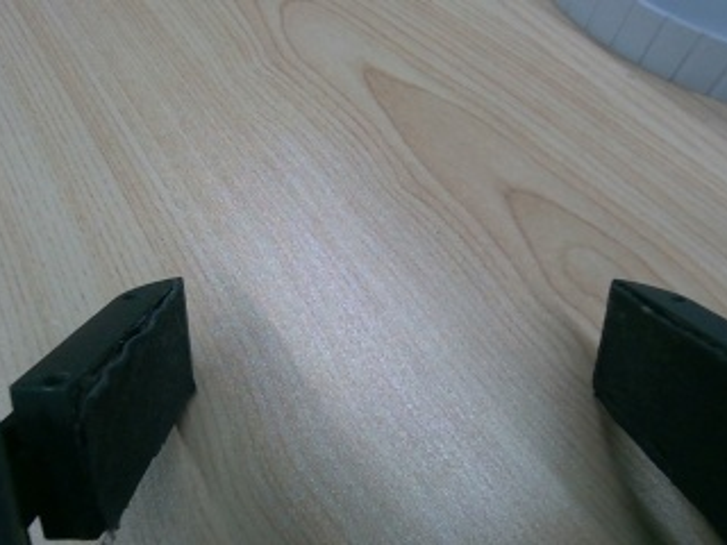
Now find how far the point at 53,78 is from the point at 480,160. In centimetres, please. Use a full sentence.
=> Going straight from the point at 480,160 to the point at 53,78 covers 12cm.
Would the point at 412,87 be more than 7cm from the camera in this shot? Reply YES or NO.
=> YES
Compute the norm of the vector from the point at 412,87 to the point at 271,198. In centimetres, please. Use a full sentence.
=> From the point at 412,87 to the point at 271,198 it is 5cm.
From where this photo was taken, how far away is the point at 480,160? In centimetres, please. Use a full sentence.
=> The distance between the camera and the point at 480,160 comes out to 13cm.
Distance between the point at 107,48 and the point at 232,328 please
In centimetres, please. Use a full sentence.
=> The point at 107,48 and the point at 232,328 are 10cm apart.
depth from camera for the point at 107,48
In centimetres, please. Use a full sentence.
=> The scene depth at the point at 107,48 is 15cm.
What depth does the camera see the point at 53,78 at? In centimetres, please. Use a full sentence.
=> Along the camera's viewing axis, the point at 53,78 is 14cm out.
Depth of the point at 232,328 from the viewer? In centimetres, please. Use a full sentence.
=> The camera sees the point at 232,328 at a depth of 10cm.
